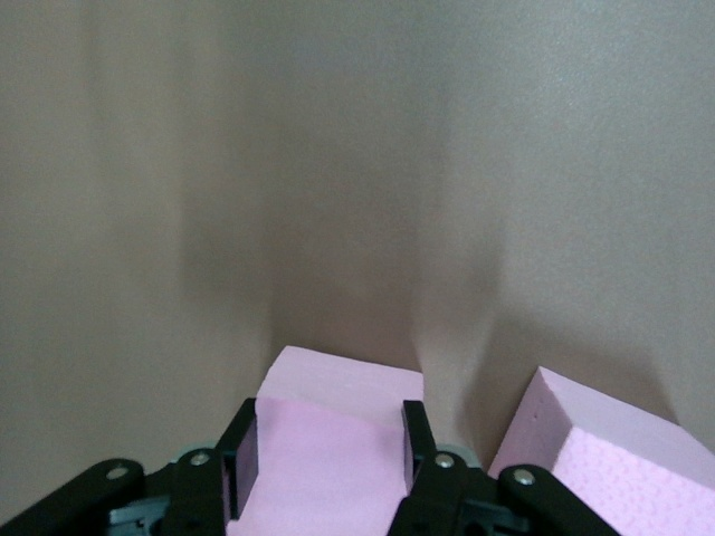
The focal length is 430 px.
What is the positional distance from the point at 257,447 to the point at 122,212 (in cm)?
14.5

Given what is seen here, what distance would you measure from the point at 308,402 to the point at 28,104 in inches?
8.68

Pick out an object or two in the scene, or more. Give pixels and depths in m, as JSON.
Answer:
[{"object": "pink block", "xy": [335, 436], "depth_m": 0.142}]

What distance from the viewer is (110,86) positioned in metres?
0.214

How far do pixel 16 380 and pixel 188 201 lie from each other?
0.150 m

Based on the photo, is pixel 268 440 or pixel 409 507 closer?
pixel 409 507

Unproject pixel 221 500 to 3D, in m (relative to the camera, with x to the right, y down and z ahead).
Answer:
(-0.030, 0.048, 0.091)

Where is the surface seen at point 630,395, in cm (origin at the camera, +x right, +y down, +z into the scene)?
(10.9, 5.0, 17.4)

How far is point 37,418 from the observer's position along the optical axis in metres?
0.242

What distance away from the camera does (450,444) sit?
19.2 centimetres

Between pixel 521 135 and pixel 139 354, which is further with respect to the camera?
pixel 139 354

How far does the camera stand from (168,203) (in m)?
0.213

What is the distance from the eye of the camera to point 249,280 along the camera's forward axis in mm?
207

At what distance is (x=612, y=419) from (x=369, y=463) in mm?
84

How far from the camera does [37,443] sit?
0.243 meters

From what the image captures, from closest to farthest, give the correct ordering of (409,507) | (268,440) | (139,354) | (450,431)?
(409,507)
(268,440)
(450,431)
(139,354)

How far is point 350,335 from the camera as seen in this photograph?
0.198m

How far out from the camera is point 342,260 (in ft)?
0.643
